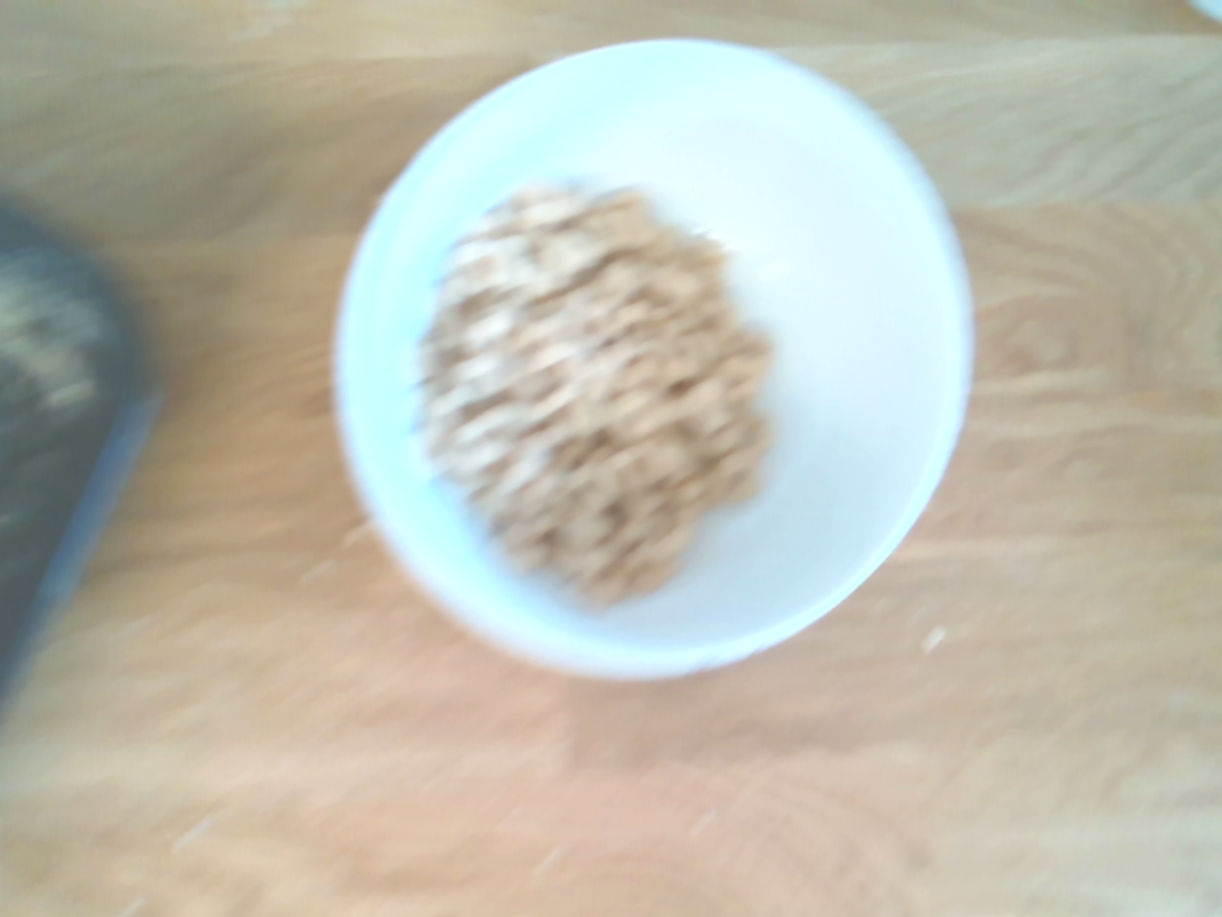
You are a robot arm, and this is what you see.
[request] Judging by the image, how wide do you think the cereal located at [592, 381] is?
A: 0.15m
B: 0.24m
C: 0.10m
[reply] C: 0.10m
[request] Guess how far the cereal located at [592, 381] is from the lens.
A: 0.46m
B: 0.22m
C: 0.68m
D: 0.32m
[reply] D: 0.32m
